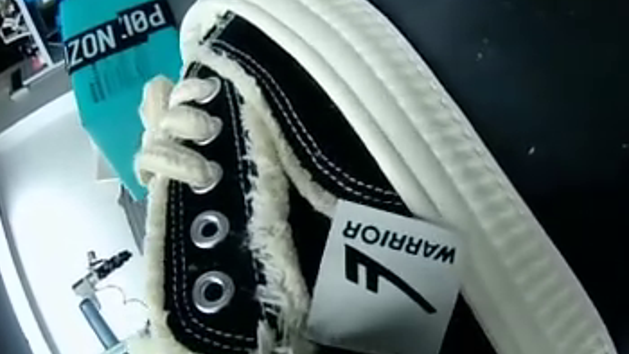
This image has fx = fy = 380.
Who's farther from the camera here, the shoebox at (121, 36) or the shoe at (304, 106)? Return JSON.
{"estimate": "shoebox"}

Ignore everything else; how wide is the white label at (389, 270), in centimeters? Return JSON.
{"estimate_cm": 3.5}

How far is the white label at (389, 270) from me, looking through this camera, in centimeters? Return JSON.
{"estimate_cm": 9.4}

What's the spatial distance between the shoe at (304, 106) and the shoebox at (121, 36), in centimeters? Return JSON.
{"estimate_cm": 41.5}

